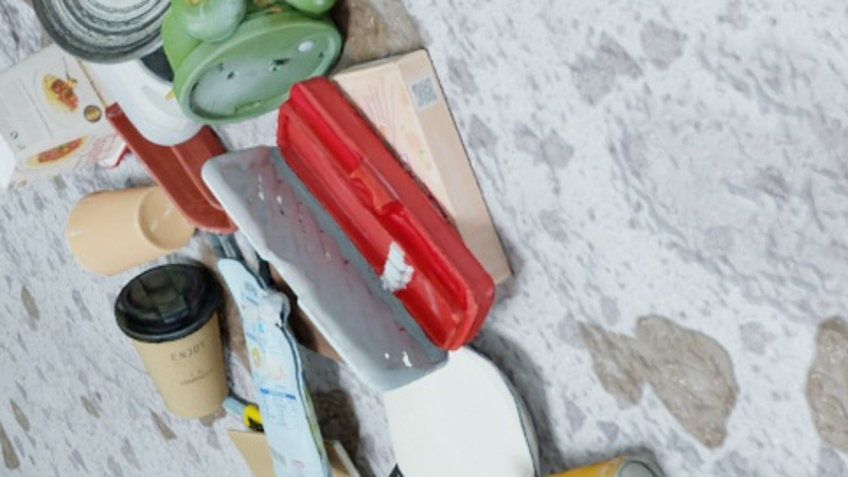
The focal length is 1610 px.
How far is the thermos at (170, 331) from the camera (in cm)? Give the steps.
Edge pixels: (182, 262), (182, 418)
True size parallel to the image plane ≈ 13.9 cm
Size in pixels = 418 − 262 = 156 px
Distance = focal length × true size / size in pixels = 1610 × 13.9 / 156 = 143.5 cm
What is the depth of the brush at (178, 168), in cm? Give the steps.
Edge pixels: (114, 104), (225, 233)
True size parallel to the image plane ≈ 13.5 cm
Size in pixels = √((225 − 114)² + (233 − 104)²) = 170 px
Distance = focal length × true size / size in pixels = 1610 × 13.5 / 170 = 127.9 cm
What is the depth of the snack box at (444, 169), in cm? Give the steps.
Edge pixels: (346, 68), (511, 275)
True size parallel to the image plane ≈ 17.1 cm
Size in pixels = √((511 − 346)² + (275 − 68)²) = 265 px
Distance = focal length × true size / size in pixels = 1610 × 17.1 / 265 = 103.9 cm
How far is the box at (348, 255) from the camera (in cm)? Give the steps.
Edge pixels: (279, 108), (465, 346)
True size parallel to the image plane ≈ 19.4 cm
Size in pixels = √((465 − 279)² + (346 − 108)²) = 302 px
Distance = focal length × true size / size in pixels = 1610 × 19.4 / 302 = 103.4 cm
